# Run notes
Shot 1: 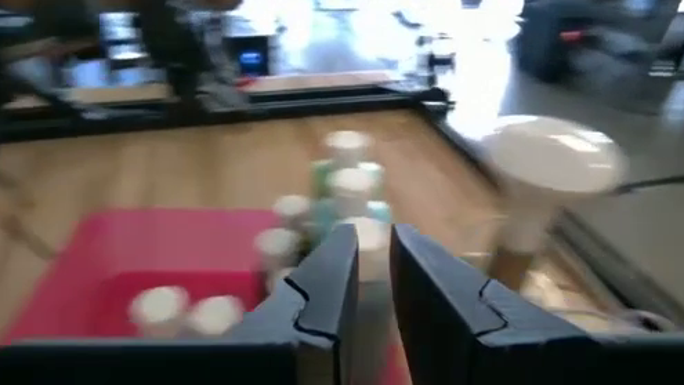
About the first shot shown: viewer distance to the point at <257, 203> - 520 millimetres
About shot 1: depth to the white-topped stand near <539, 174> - 292 millimetres
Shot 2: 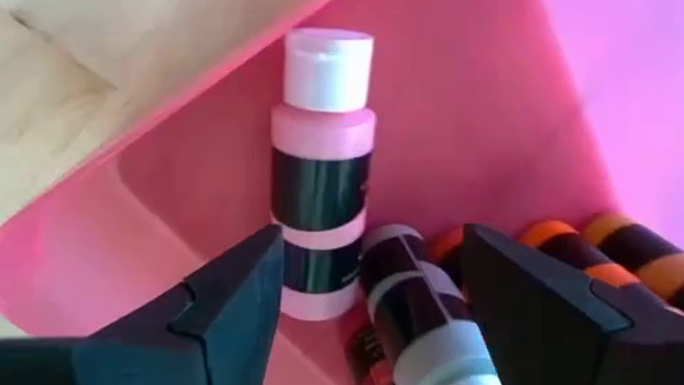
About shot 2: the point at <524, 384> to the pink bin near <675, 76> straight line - 184 millimetres
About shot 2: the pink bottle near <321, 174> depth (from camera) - 140 millimetres
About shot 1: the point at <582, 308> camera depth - 414 millimetres
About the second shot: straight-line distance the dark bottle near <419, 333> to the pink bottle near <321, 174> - 58 millimetres
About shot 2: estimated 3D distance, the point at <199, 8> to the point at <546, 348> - 134 millimetres
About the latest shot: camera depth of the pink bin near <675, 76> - 196 millimetres
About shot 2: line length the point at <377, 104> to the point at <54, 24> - 109 millimetres
